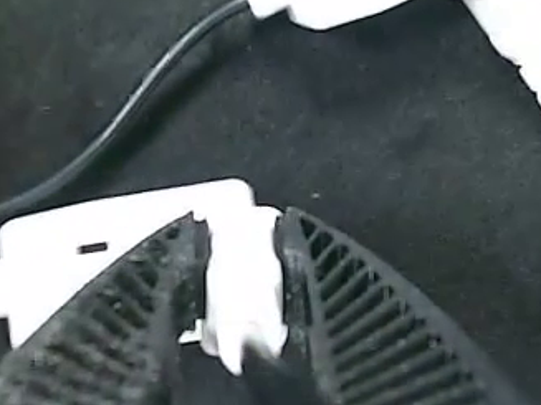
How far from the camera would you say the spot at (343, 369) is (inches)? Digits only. 4
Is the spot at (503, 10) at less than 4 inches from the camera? No
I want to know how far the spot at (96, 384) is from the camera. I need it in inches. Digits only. 4
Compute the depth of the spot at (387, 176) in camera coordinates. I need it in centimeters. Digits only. 17
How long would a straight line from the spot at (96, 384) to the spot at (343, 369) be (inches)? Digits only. 1
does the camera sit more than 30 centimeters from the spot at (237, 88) No
